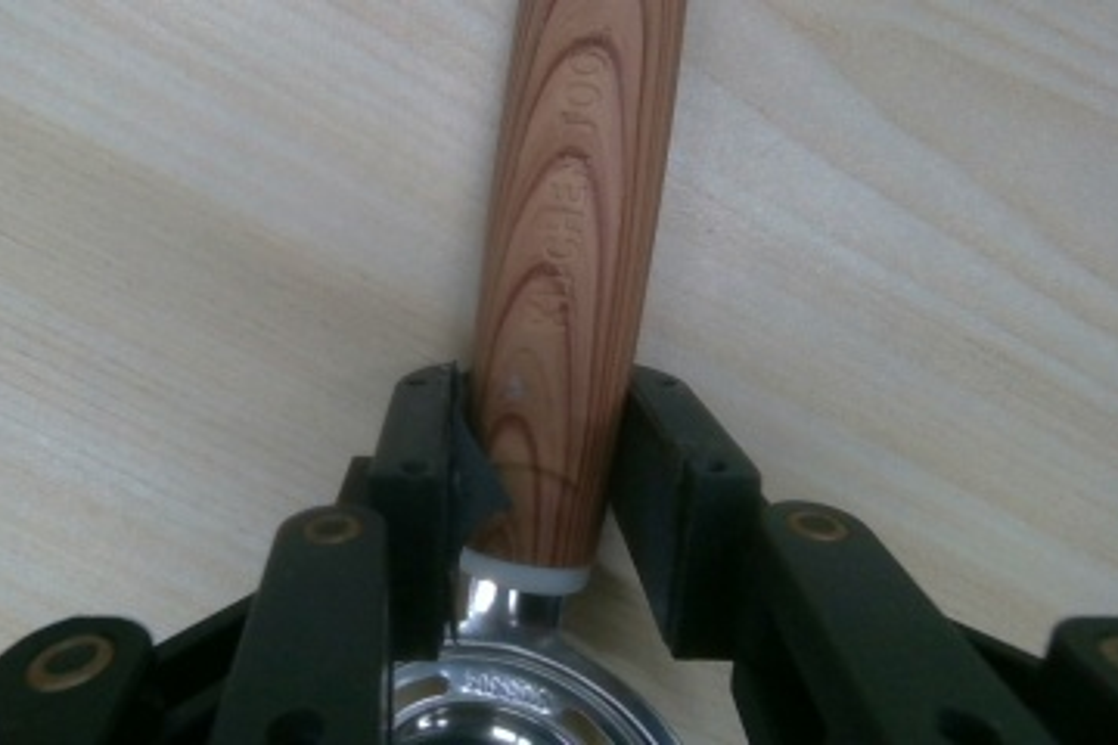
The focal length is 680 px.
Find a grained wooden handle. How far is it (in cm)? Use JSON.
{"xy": [597, 57], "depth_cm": 7.8}
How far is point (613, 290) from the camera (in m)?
0.08
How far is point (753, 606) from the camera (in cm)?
7.0
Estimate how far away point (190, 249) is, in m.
0.11
